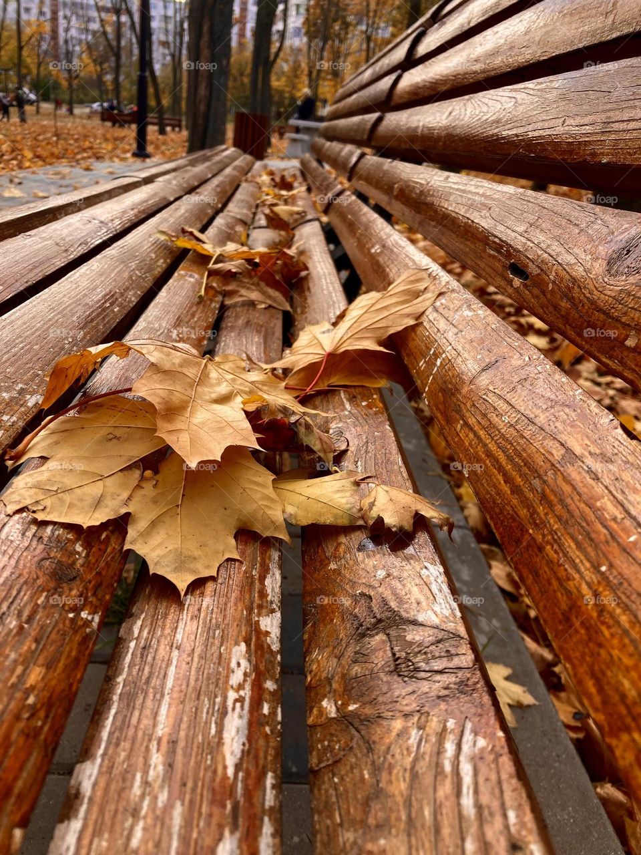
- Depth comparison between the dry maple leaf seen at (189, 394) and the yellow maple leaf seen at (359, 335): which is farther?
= yellow maple leaf
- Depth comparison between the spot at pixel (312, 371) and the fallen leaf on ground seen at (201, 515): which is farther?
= spot at pixel (312, 371)
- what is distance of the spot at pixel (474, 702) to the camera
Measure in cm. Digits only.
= 34.7
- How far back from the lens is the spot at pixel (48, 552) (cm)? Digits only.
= 38.2
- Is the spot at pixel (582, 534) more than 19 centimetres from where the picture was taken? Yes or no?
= yes
